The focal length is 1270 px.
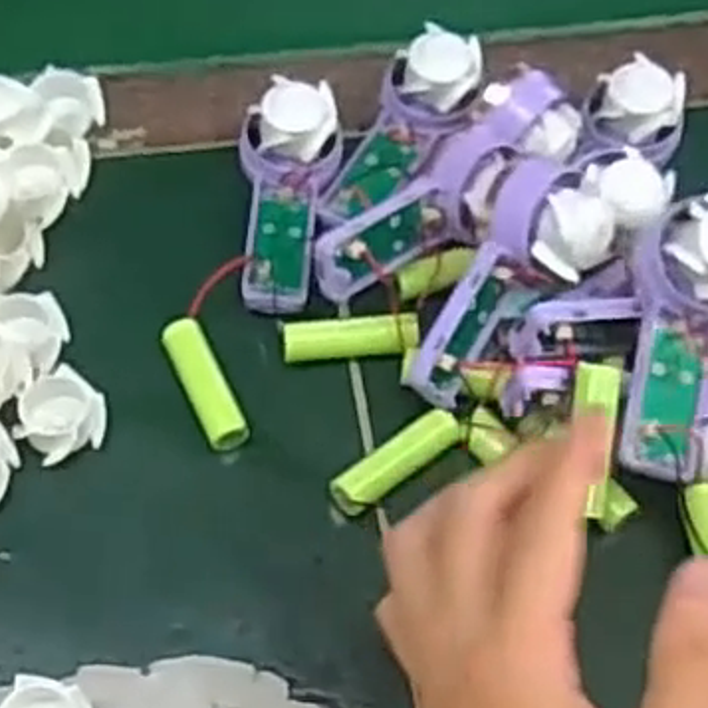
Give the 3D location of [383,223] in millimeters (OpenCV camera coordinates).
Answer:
(10, -46, 462)

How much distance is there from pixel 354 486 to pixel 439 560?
0.284ft

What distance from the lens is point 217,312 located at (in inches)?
18.28

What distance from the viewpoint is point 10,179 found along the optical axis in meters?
0.461

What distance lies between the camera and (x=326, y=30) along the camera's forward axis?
80.0cm

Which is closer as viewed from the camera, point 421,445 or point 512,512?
point 512,512

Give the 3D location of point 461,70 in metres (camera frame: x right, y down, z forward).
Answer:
(0.040, -0.108, 0.502)

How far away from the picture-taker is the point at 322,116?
489mm

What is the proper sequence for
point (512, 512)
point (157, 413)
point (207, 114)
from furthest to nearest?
point (207, 114) > point (157, 413) > point (512, 512)

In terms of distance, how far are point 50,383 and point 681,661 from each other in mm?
233

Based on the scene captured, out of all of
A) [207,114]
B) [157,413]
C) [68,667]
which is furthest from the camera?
[207,114]

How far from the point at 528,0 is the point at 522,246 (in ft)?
1.349

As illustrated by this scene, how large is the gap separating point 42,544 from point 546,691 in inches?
7.50

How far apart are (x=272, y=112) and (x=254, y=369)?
0.101 metres

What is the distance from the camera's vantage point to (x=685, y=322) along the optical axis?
429 mm

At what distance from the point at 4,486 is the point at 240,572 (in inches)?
3.37

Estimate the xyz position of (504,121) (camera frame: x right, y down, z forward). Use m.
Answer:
(0.056, -0.086, 0.490)

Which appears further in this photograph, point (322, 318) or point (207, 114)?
point (207, 114)

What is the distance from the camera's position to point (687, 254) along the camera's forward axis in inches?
16.40

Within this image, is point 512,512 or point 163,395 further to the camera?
point 163,395

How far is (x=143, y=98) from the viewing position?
53.4 cm

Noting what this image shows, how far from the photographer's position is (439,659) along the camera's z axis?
341 mm

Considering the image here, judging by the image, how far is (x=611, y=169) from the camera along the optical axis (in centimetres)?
45.9
